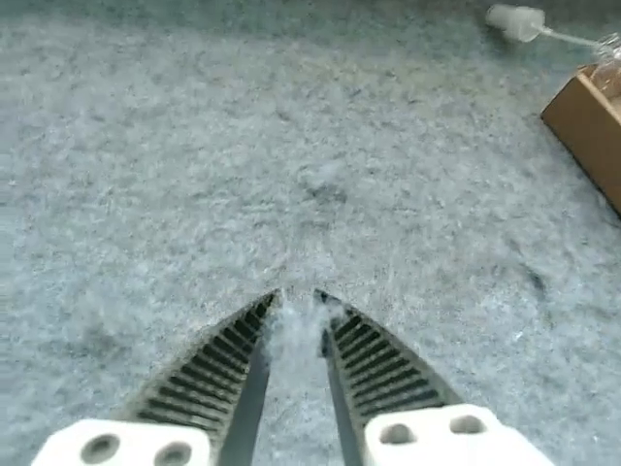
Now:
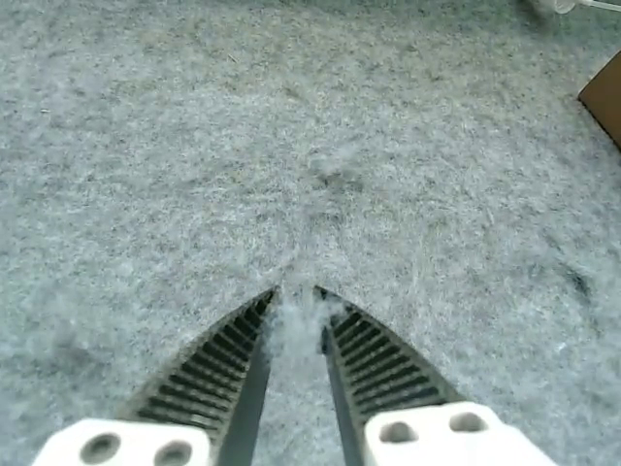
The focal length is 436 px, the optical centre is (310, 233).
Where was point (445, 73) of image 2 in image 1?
[421, 96]
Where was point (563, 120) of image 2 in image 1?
[526, 138]
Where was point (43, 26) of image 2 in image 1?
[64, 61]
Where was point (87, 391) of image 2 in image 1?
[113, 370]
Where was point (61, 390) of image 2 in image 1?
[91, 369]
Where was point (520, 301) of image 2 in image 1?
[484, 296]
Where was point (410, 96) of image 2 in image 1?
[389, 117]
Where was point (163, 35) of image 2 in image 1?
[169, 66]
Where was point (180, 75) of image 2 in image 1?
[186, 101]
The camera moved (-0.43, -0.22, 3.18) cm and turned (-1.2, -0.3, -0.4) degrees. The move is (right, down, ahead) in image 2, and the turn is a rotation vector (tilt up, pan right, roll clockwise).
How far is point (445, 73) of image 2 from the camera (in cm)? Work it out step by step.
Same point in image 1: (421, 96)
Lens distortion: small
With the camera's turn undone = (421, 96) rotated by (1.2, 0.3, 0.4) degrees = (425, 86)
Disparity in x = 425 - 445 = -20 px
Pixels from centre = 425 - 310 = 115 px
Depth = (focal length * move right - pixels from centre * move ahead) / disparity = (436 * (-0.43) - 115 * 3.18) / (-20) = (-187.48 - 365.7) / (-20) = -553.18 / (-20) = 27.7 cm
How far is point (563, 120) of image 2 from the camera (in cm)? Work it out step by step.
Same point in image 1: (526, 138)
Lens distortion: small
With the camera's turn undone = (526, 138) rotated by (1.2, 0.3, 0.4) degrees = (531, 130)
Disparity in x = 531 - 563 = -32 px
Pixels from centre = 531 - 310 = 221 px
Depth = (focal length * move right - pixels from centre * move ahead) / disparity = (436 * (-0.43) - 221 * 3.18) / (-32) = (-187.48 - 702.78) / (-32) = -890.26 / (-32) = 27.8 cm
